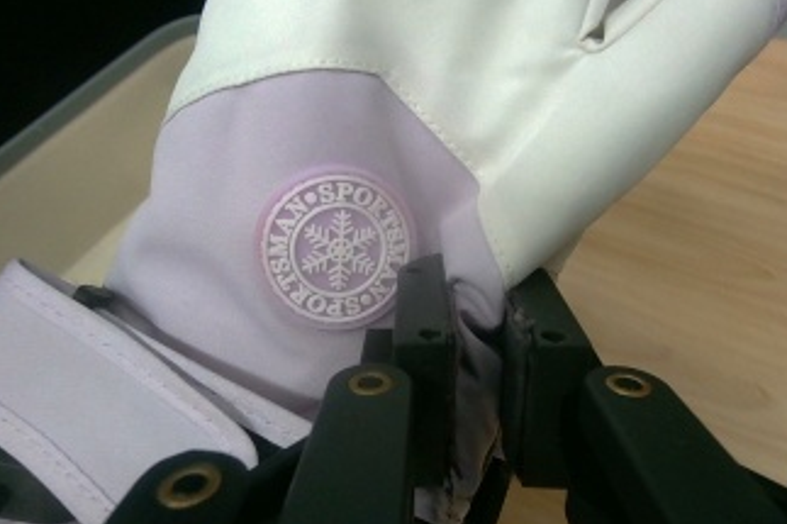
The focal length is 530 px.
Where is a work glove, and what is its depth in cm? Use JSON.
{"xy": [408, 123], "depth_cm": 9.7}
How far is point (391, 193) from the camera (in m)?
0.096
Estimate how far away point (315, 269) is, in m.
0.096
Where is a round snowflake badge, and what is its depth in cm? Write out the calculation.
Position in the image: (335, 230)
Edges: (261, 251), (410, 251)
Size in the image = 410 − 261 = 149 px
Real size ≈ 2.7 cm
Distance = focal length × real size ÷ size in the image = 530 × 2.7 ÷ 149 = 9.6 cm
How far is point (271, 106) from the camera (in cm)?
9.3
